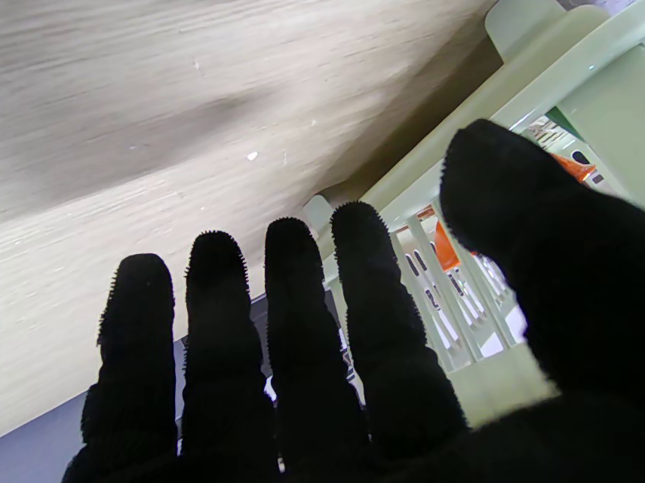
Input: How much distance lies between the spot at pixel (109, 134) and the spot at pixel (270, 175), point to point (cm)? A rough figure will do.
Output: 11
Input: Judging by depth only, is the spot at pixel (108, 240) nearer to the viewer than the spot at pixel (109, 134)? Write 1 for yes and 0 for no.
Output: 0
Input: Judging by depth only, is the spot at pixel (523, 16) nearer to the viewer than the spot at pixel (578, 46)? Write 1 for yes and 0 for no.
Output: 0
Input: In this image, which is closer: the spot at pixel (159, 104) or the spot at pixel (270, 175)?
Output: spot at pixel (159, 104)
Input: What's the camera depth reading for the spot at pixel (225, 3) (cm)? A rough figure will do.
Output: 12
